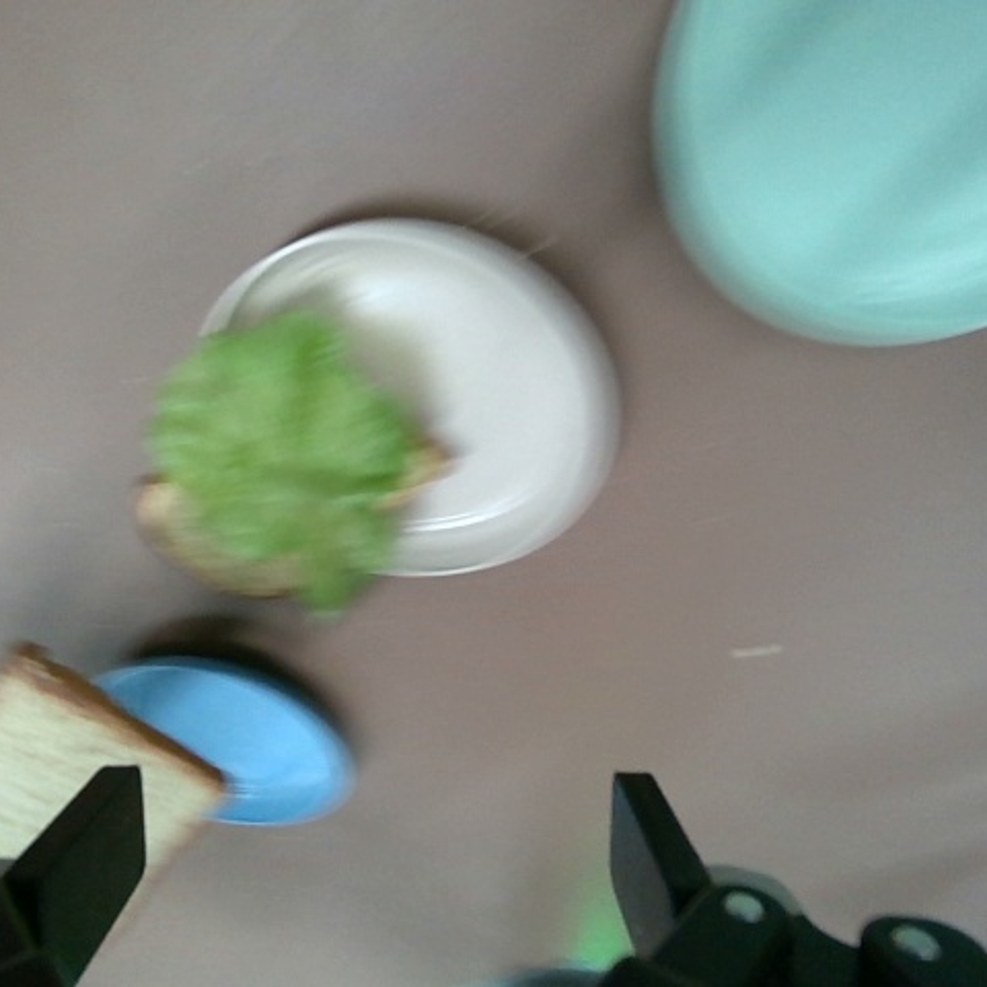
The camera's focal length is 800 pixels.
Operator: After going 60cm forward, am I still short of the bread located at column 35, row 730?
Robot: no
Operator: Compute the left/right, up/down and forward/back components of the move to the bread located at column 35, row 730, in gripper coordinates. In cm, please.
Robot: left 19.5, down 9.0, forward 24.0
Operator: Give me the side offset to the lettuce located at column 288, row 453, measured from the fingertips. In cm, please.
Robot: left 5.6
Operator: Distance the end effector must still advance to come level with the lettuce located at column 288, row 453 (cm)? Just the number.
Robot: 21.9
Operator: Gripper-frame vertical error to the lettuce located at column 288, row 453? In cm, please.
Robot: up 5.5
